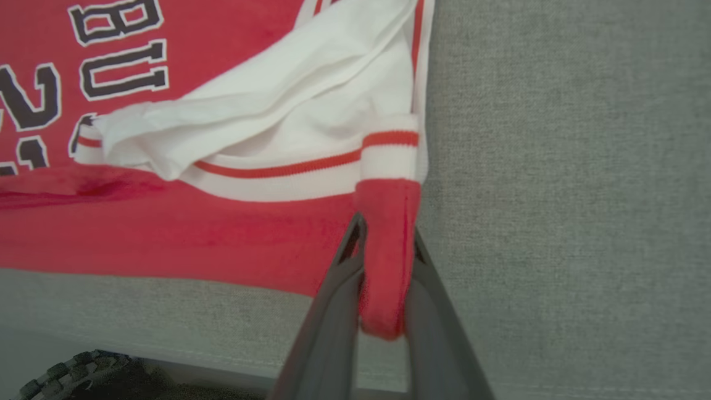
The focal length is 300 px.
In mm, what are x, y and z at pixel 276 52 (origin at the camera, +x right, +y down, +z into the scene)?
(-35, -65, 133)

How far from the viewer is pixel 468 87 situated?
0.129m

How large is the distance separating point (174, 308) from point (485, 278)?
0.157 meters

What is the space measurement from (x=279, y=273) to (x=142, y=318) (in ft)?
0.295

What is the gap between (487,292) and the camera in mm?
127

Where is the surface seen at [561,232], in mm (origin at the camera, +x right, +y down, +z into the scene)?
(85, 13, 121)

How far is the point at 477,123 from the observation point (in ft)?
0.419

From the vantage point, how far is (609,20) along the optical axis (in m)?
0.119

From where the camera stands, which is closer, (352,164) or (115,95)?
(352,164)

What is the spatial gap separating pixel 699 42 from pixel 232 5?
0.212 m

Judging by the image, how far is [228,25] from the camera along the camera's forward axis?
15.0 centimetres

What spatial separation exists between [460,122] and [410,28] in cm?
4.6

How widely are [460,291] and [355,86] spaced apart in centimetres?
9.9

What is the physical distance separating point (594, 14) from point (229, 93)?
166mm

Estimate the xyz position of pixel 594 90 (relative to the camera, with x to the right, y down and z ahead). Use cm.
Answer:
(10.0, -4.6, 11.9)

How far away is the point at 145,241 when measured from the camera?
158 millimetres

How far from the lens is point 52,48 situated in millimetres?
174

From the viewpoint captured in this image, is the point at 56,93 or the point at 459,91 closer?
the point at 459,91

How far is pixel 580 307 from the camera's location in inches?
4.73

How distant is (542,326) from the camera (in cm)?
12.3
